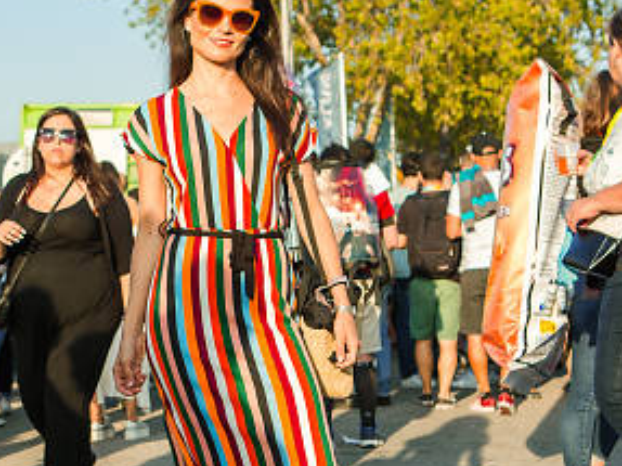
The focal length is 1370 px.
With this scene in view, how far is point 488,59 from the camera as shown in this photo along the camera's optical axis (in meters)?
29.3

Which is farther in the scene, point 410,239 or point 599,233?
point 410,239

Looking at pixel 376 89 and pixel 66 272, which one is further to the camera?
pixel 376 89

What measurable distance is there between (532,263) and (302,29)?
2554cm

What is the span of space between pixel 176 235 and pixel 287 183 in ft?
1.27

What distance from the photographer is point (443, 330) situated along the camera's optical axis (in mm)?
11247

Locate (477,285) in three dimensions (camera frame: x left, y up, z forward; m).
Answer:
(-1.32, -0.42, 11.02)

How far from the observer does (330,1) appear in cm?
3007

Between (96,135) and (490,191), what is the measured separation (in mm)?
9741

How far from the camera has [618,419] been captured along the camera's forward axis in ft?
17.2

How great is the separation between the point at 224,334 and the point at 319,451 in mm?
432

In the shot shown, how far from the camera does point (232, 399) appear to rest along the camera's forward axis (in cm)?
390

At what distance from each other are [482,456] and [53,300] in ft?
9.84

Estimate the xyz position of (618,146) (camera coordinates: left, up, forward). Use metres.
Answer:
(-1.17, 0.33, 5.33)

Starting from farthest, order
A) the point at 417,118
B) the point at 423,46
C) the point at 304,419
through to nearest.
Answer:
the point at 417,118 → the point at 423,46 → the point at 304,419

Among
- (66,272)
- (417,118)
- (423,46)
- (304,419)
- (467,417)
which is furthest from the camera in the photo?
(417,118)

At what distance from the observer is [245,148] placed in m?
4.05

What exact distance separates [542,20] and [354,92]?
4.25 m

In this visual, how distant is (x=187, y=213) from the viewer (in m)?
3.98

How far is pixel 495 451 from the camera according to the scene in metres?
8.51

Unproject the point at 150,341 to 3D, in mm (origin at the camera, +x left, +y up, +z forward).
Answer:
(477, -322, 4050)

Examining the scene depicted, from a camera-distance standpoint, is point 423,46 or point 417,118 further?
point 417,118

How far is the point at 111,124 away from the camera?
20172mm
